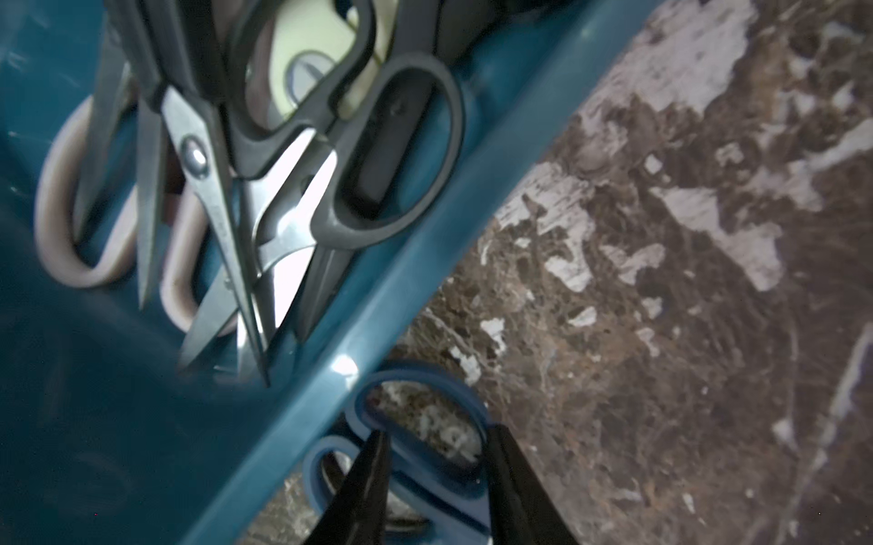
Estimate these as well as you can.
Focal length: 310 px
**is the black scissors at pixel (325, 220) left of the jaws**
yes

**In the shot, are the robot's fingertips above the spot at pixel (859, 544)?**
yes

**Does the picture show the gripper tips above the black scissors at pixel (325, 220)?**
no

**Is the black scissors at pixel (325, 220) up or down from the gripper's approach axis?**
up

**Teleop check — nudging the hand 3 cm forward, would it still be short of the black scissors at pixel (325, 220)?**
no

